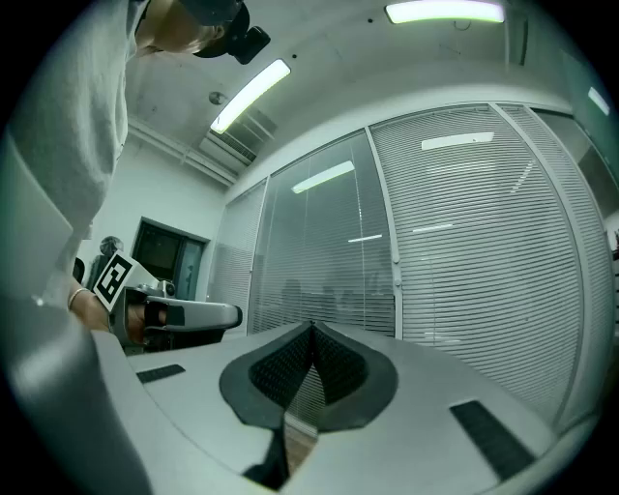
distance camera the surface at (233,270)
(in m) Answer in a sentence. From where the picture was taken, the surface at (233,270) is about 1.49 m away.
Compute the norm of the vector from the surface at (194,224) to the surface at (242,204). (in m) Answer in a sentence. Going straight from the surface at (194,224) to the surface at (242,204) covers 1.05 m.
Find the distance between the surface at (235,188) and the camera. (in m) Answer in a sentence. The surface at (235,188) is at a depth of 2.23 m.
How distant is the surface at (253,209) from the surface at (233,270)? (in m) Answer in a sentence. The Euclidean distance from the surface at (233,270) to the surface at (253,209) measures 0.73 m.
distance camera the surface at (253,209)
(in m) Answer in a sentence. The surface at (253,209) is at a depth of 1.58 m.
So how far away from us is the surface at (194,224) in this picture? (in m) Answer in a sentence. The z-distance from the camera to the surface at (194,224) is 2.05 m.
